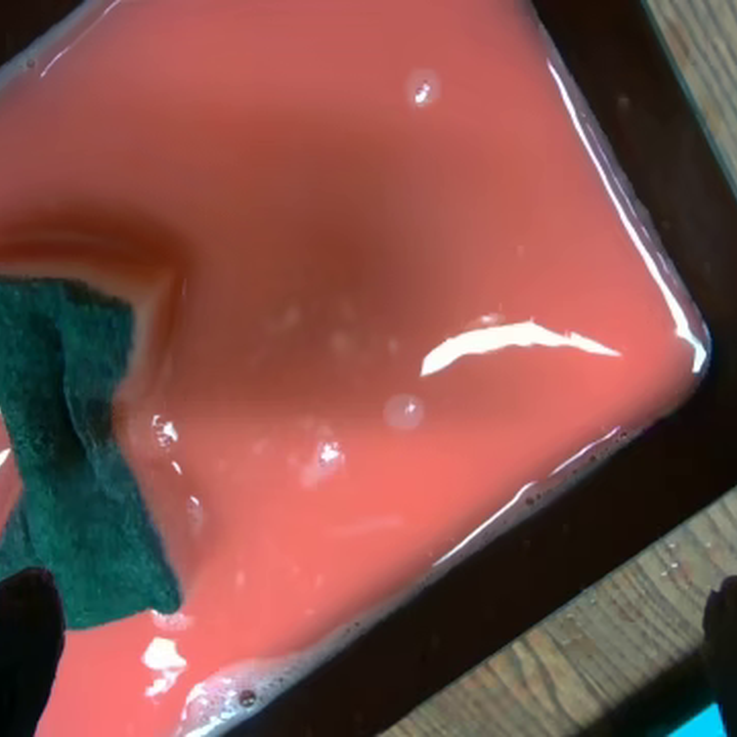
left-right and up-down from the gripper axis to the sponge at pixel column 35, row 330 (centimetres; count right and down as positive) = [-7.3, -1.8]
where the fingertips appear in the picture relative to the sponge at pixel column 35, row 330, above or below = below
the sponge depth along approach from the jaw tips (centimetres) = 5.9
